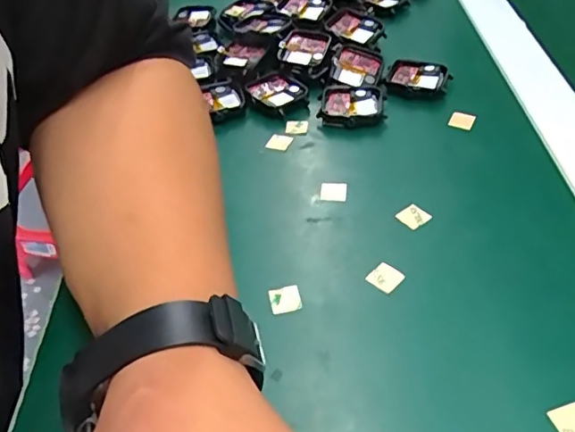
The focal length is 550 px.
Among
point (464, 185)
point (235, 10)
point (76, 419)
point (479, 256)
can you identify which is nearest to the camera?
point (76, 419)

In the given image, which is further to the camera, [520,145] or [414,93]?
[414,93]

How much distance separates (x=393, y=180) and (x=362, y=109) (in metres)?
0.069

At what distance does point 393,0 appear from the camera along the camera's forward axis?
1.652 feet

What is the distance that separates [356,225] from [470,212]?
66 mm

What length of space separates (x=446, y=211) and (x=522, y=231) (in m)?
0.043

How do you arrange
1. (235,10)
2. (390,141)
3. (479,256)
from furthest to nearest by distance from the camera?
1. (235,10)
2. (390,141)
3. (479,256)

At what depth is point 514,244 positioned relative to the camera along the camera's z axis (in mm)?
300

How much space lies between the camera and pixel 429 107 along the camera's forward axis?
1.328 feet

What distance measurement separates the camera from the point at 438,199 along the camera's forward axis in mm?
330

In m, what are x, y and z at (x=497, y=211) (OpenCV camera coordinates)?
(0.121, -0.002, 0.317)

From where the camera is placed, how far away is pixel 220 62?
0.431 meters

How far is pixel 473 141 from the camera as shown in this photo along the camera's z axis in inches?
14.58

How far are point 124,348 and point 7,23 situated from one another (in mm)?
148

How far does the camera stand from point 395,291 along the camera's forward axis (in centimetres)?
28.7

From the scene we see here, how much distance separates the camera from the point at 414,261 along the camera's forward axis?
0.299 meters

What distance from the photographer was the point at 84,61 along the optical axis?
27.4cm

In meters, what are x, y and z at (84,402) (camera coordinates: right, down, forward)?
(-0.073, 0.067, 0.198)

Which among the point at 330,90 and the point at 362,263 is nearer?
the point at 362,263

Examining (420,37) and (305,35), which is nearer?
(305,35)

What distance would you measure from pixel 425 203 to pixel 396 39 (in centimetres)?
23.5

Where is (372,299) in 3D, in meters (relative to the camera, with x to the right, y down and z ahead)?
(0.045, 0.044, 0.288)

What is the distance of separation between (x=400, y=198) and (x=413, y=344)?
101 mm
